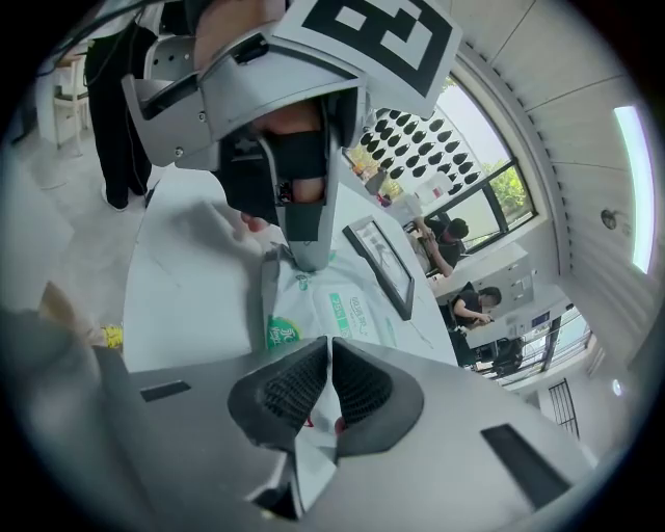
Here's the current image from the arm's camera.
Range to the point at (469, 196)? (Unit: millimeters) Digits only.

1814

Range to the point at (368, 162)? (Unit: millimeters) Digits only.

2215

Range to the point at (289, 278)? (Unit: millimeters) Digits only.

118

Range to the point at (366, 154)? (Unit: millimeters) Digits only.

2157

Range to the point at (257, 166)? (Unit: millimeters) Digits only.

89

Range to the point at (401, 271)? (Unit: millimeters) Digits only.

358

